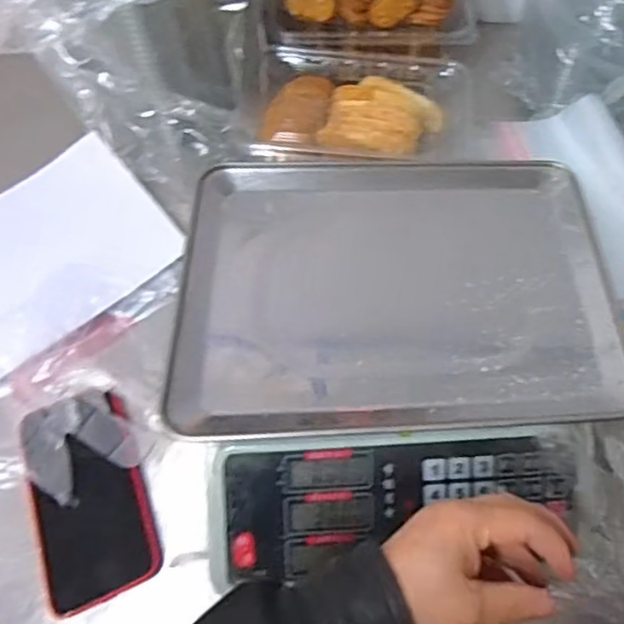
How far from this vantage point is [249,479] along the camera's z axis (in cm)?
47.0

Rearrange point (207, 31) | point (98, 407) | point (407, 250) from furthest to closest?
1. point (207, 31)
2. point (98, 407)
3. point (407, 250)

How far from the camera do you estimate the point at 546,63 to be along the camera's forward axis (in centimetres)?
68.8

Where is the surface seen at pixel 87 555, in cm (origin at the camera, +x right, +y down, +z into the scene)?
(-15.8, 17.3, 52.6)

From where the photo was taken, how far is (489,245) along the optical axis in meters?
0.500

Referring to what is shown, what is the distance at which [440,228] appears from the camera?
0.510 meters

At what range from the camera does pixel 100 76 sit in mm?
631

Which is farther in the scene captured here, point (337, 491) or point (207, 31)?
point (207, 31)

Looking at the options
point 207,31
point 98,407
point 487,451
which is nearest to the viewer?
point 487,451

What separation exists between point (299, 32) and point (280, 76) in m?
0.058

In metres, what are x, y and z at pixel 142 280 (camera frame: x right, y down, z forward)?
(-0.156, -0.034, 0.638)

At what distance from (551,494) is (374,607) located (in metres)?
0.200

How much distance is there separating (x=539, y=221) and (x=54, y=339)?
43.6 cm

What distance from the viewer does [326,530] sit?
477mm

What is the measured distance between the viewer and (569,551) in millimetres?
343

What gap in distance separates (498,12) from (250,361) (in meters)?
0.648

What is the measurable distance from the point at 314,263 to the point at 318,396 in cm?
11.1

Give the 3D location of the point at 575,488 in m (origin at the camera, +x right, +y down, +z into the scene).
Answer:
(0.193, 0.126, 0.458)

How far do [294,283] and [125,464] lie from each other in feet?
0.647

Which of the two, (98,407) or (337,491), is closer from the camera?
(337,491)

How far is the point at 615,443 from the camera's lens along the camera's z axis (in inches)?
16.58

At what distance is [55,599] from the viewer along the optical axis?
51.3 centimetres

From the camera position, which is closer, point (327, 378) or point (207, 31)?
point (327, 378)
